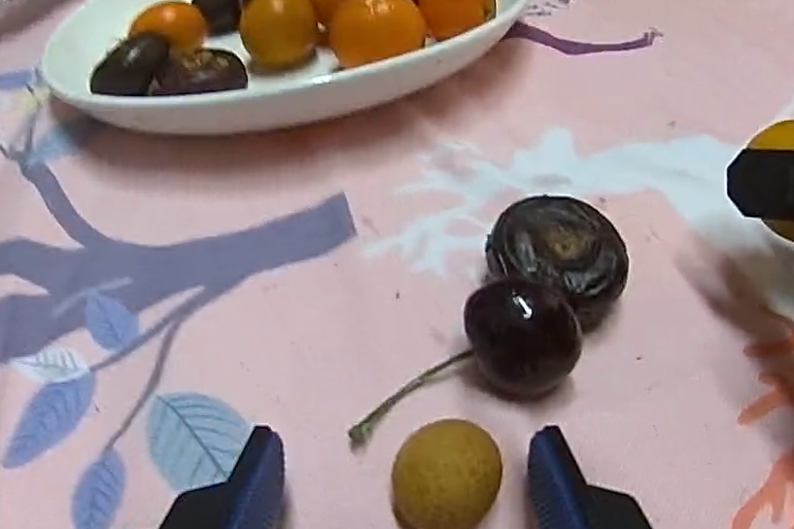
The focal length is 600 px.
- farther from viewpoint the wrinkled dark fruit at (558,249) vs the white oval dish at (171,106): the white oval dish
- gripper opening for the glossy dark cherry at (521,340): 30 mm
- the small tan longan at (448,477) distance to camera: 119 mm
